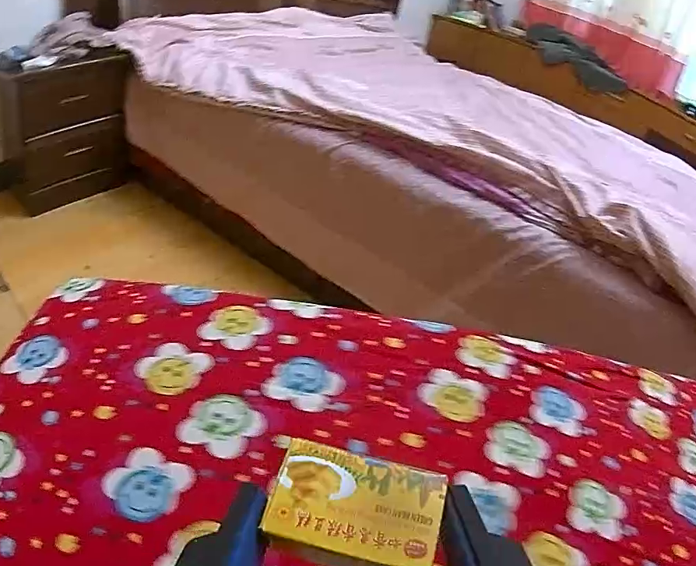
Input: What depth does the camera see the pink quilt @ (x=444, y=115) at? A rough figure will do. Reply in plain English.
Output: Around 1.0 meters.
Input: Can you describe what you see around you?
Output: I'm in a bedroom, with a small printed box between my gripper fingers above a cloth patterned with smiling flowers. Beyond it is a large bed with rumpled pink bedding, and a dark nightstand with drawers stands to its left. A wooden cabinet with some dark fabric on it is on the far side of the bed, near a curtain.
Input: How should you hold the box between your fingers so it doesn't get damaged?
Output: Grip its sides gently, without crushing it.
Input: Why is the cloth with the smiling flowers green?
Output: The cloth with the smiling flowers is actually red, not green.
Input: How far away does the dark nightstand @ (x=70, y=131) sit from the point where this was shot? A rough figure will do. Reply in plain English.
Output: It's roughly 1.4 meters from the lens.
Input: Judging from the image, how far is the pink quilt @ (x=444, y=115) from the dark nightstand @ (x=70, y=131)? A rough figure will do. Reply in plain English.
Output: That's roughly 1.2 meters.
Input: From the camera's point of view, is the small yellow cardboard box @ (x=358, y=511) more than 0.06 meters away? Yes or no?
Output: yes
